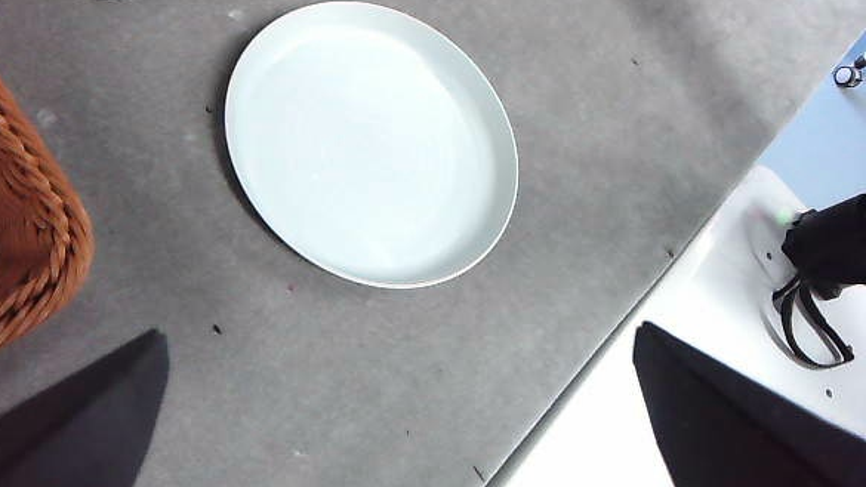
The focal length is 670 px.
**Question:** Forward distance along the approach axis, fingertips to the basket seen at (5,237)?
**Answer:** 157 mm

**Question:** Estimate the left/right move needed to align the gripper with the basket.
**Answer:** left by 171 mm

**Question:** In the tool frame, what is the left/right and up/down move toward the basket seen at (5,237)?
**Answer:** left by 171 mm, down by 52 mm

